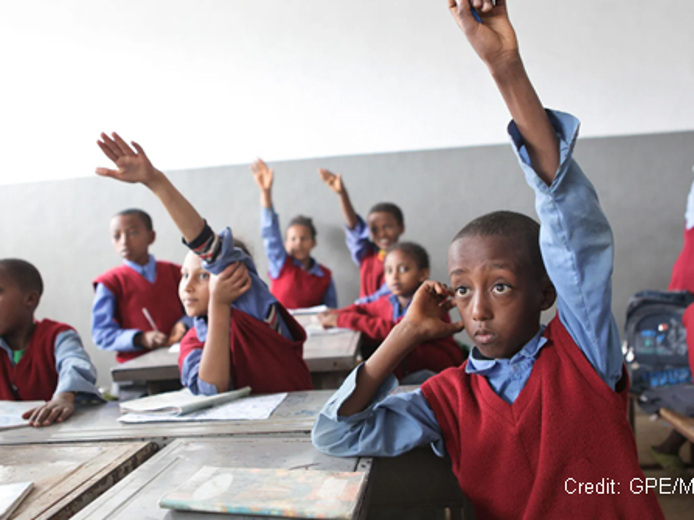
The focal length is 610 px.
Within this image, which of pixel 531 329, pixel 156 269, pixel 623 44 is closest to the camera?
pixel 531 329

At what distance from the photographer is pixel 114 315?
131 inches

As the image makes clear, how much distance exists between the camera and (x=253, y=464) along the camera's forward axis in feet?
3.47

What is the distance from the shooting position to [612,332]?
0.98 meters

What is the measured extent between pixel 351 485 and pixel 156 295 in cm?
269

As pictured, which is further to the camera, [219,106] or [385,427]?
[219,106]

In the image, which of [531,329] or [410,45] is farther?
[410,45]

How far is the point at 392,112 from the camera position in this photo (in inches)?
169

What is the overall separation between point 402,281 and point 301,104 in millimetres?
2203

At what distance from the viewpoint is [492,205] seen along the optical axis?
167 inches

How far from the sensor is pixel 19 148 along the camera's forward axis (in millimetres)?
4623

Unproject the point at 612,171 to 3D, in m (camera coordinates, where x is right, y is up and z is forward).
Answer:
(1.77, 0.59, 4.10)

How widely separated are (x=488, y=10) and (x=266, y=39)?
3802 millimetres

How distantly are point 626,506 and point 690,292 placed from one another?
2711mm

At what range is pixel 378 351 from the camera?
115 cm

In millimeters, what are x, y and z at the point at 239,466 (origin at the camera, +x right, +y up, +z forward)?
(-185, -356, 1057)

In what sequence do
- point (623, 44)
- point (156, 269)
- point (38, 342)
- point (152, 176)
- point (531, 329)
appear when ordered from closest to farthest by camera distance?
point (531, 329) → point (152, 176) → point (38, 342) → point (156, 269) → point (623, 44)

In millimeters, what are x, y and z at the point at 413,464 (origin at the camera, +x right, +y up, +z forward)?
(129, -395, 1182)

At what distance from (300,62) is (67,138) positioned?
6.05ft

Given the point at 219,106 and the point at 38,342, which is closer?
the point at 38,342

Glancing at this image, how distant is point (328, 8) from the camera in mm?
4316

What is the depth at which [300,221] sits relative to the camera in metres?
4.09

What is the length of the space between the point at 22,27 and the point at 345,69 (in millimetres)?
2465
